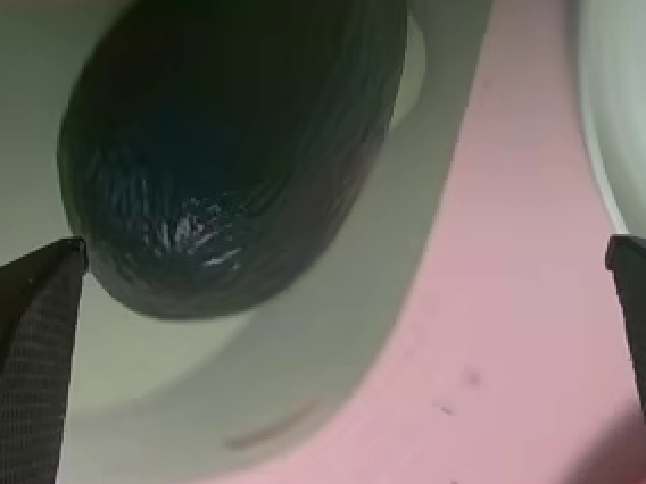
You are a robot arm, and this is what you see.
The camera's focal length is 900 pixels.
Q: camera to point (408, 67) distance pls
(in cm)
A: 20.3 centimeters
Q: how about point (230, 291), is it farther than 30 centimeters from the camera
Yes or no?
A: No
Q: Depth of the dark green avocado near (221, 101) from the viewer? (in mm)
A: 149 millimeters
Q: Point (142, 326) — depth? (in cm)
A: 21.0 centimeters
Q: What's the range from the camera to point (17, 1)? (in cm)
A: 18.5 centimeters
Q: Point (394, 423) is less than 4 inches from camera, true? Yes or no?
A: No
